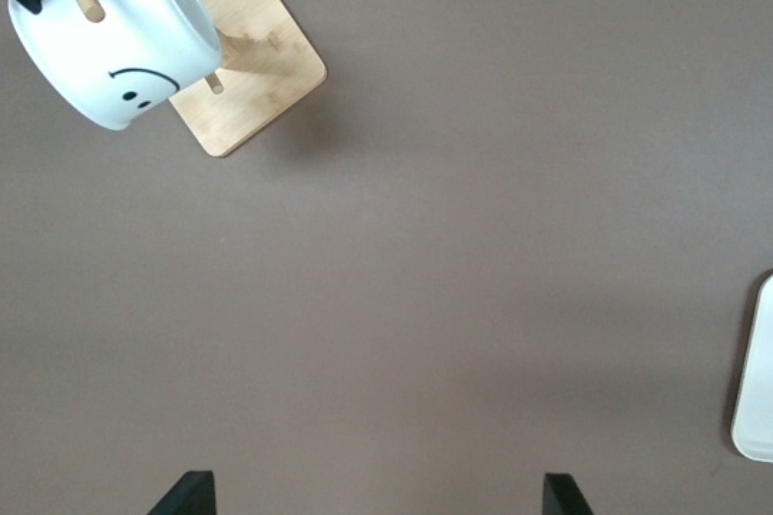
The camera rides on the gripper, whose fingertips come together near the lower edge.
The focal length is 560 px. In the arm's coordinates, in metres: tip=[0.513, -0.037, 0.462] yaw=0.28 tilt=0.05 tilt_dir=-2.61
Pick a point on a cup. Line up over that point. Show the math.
Cup: at (115, 68)
Where the gripper would land: (425, 306)
Gap right in the image: about -0.173 m
Gap up in the image: about 0.183 m
Image right, in the arm's axes = (cos(yaw), sin(yaw)) = (cos(0.28), sin(0.28)) = (0.961, 0.276)
Image up, in the arm's axes = (-sin(yaw), cos(yaw)) = (-0.276, 0.961)
Move = gap right * image right + gap up * image up = -0.173 * (0.961, 0.276) + 0.183 * (-0.276, 0.961) = (-0.217, 0.128) m
Target = tip + move = (0.513, -0.037) + (-0.217, 0.128) = (0.296, 0.091) m
Length of the move = sqrt((-0.217)^2 + 0.128^2) = 0.252 m
Lined up already (within 0.02 m)? 0.252 >= 0.02, so no
